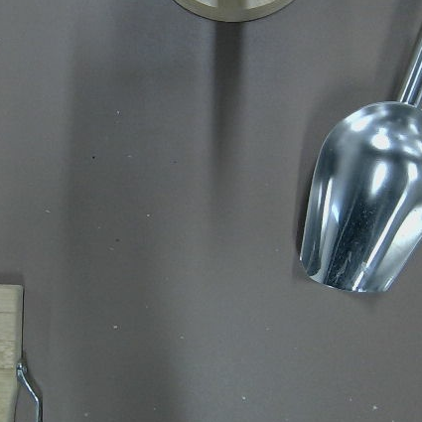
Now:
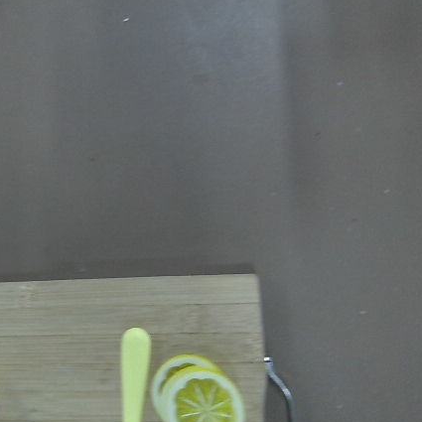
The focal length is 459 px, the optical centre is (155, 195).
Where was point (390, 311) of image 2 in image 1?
[140, 327]
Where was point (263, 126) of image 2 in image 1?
[43, 146]
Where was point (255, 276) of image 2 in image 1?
[15, 287]
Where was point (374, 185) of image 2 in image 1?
[137, 209]
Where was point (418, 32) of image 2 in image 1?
[189, 72]
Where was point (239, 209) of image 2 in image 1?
[14, 222]
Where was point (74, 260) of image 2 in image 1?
out of view
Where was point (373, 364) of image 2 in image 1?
[121, 377]
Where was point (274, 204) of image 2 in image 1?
[46, 220]
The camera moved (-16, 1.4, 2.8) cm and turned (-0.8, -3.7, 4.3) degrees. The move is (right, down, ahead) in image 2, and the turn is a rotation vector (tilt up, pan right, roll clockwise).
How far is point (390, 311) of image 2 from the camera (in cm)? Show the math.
In image 1: (140, 327)
Lens distortion: small
Without the rotation = (140, 327) rotated by (0.8, 3.7, -4.3) degrees = (179, 320)
Disparity in x = 179 - 390 = -211 px
Pixels from centre = 179 - 155 = 24 px
Depth = (focal length * move right - pixels from centre * move ahead) / disparity = (459 * (-16) - 24 * 2.8) / (-211) = (-7344 - 67.2) / (-211) = -7411.2 / (-211) = 35.1 cm
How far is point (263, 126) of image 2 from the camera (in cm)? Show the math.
In image 1: (43, 146)
Lens distortion: small
Without the rotation = (43, 146) rotated by (0.8, 3.7, -4.3) degrees = (70, 148)
Disparity in x = 70 - 263 = -193 px
Pixels from centre = 70 - 155 = -85 px
Depth = (focal length * move right - pixels from centre * move ahead) / disparity = (459 * (-16) - (-85) * 2.8) / (-193) = (-7344 - (-238)) / (-193) = -7106 / (-193) = 36.8 cm
